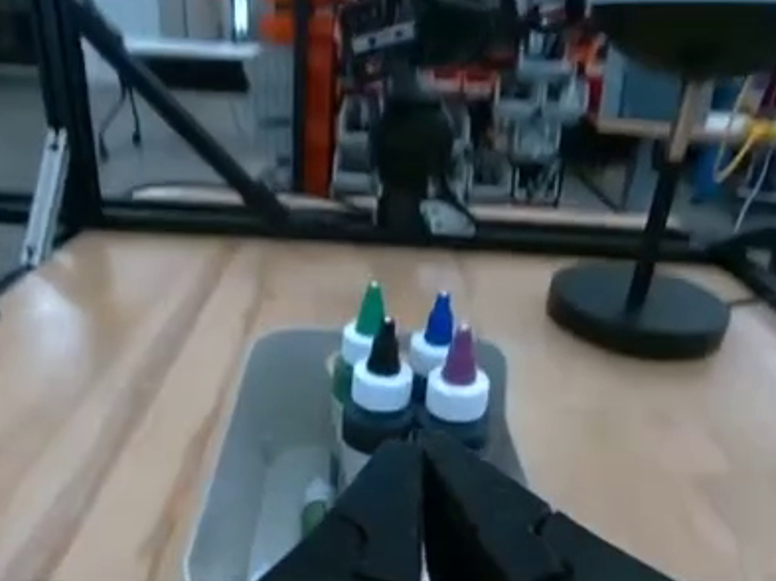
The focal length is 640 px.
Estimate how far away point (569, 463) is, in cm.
39.6
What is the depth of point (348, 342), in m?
0.310
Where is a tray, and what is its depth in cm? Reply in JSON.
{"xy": [281, 433], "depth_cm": 38.1}
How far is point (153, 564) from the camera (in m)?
0.311
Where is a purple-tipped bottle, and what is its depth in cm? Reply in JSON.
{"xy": [457, 400], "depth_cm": 27.8}
